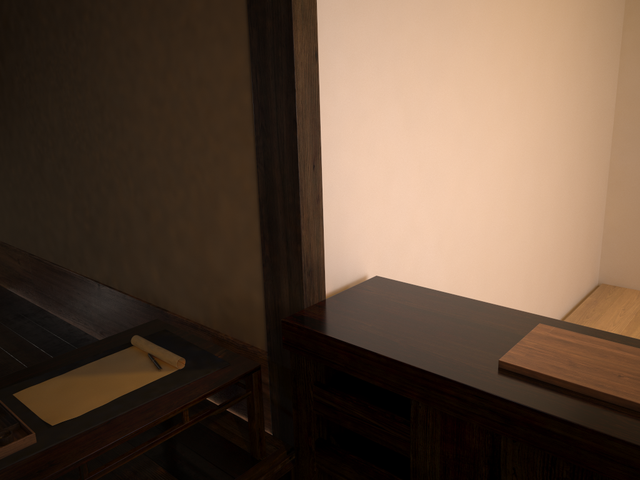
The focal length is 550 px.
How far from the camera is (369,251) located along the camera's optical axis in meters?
2.02

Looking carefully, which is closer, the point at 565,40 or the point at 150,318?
the point at 150,318

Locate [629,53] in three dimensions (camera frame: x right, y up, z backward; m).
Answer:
(2.28, 1.26, -4.08)

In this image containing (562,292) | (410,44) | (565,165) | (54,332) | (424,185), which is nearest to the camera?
(410,44)

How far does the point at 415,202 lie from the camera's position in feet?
7.27

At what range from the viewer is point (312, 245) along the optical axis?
1723mm

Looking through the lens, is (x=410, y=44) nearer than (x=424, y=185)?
Yes

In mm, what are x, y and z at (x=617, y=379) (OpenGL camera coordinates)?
(663, -347, -1236)

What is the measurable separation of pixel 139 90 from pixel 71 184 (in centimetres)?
82

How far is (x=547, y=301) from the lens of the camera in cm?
364

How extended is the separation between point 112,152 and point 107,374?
1.00 m

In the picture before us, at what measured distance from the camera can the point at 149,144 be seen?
2.15 meters

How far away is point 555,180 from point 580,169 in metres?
0.47

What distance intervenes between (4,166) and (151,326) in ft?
5.77

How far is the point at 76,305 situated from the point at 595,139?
3553 mm

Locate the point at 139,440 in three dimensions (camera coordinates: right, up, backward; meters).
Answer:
(-0.64, -0.77, -1.98)

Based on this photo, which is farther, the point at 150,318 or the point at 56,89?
the point at 56,89

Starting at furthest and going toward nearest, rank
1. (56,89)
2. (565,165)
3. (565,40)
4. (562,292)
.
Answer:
1. (562,292)
2. (565,165)
3. (565,40)
4. (56,89)

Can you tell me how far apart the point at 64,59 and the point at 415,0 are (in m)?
1.56

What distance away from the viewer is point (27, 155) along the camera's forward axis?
2.95m

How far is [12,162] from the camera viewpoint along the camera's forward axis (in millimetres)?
3111

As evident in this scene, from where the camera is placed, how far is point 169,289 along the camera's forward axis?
227 centimetres

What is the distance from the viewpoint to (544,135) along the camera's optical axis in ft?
10.5
